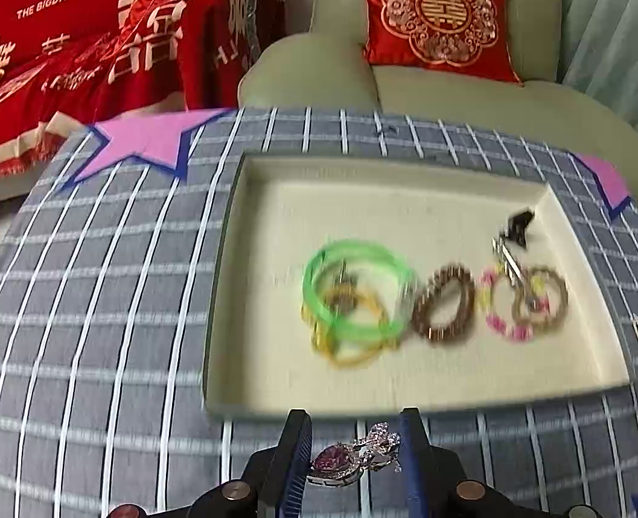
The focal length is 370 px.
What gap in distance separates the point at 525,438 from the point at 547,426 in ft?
0.072

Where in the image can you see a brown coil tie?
[444,304]

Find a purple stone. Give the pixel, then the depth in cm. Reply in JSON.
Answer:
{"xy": [344, 458], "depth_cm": 11.1}

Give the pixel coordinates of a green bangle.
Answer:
(357, 289)

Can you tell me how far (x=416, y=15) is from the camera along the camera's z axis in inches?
29.64

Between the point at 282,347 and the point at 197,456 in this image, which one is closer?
the point at 197,456

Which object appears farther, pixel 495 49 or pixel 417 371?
pixel 495 49

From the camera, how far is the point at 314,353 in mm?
226

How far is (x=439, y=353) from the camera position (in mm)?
230

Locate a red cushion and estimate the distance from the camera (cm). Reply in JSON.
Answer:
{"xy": [441, 27], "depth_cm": 75.9}

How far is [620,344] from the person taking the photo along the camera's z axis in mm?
209

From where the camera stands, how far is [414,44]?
30.80 inches

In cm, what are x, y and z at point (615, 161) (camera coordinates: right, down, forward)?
(63.1, -24.9, 60.7)

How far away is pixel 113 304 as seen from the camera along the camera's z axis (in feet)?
0.806

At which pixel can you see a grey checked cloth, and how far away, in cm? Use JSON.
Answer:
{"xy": [79, 334], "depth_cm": 22.9}

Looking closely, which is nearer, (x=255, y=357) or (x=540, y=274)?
(x=255, y=357)

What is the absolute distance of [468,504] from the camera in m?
0.059

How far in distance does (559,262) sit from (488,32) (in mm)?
791

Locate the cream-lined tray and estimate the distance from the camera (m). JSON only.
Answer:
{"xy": [411, 398], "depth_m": 0.210}

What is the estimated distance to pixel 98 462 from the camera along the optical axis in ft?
0.576

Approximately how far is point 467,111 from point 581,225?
0.438 metres

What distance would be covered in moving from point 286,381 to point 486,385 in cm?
13.1

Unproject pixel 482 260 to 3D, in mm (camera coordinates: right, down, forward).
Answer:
(132, -2, 283)
